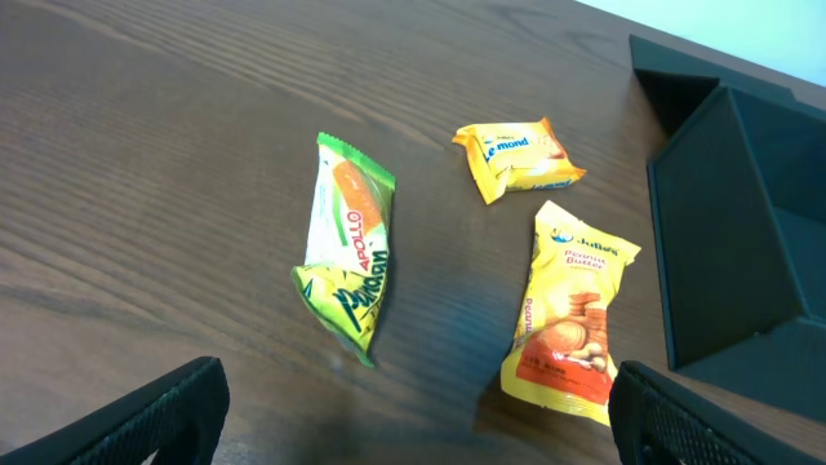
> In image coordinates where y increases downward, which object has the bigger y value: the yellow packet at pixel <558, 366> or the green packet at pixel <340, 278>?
The yellow packet
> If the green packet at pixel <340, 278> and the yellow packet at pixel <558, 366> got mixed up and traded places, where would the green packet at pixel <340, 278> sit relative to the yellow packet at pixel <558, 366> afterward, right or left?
Right
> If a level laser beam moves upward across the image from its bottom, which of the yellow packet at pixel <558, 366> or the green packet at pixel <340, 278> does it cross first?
The yellow packet
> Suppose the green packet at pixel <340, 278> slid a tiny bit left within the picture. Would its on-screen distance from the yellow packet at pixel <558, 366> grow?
Yes
